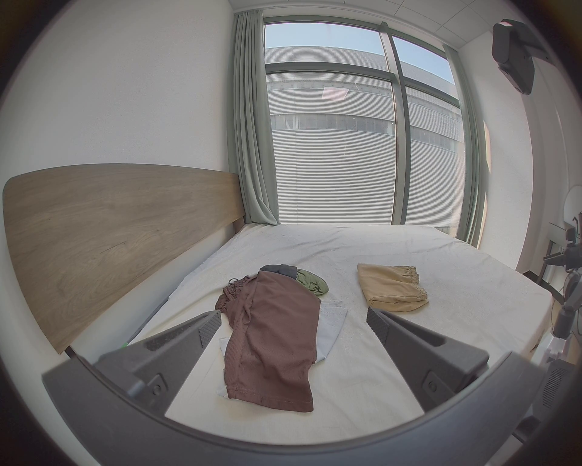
Of pixel column 270, row 168 and pixel column 273, row 287, nearest the camera position is pixel column 273, row 287.
The z-distance from the camera to pixel column 238, row 375 is 0.23m.
From the viewpoint of this photo, pixel column 277, row 191 is 1.39m away.
The 3D distance between pixel column 269, row 106 and pixel column 270, row 168 comes to 0.67m.
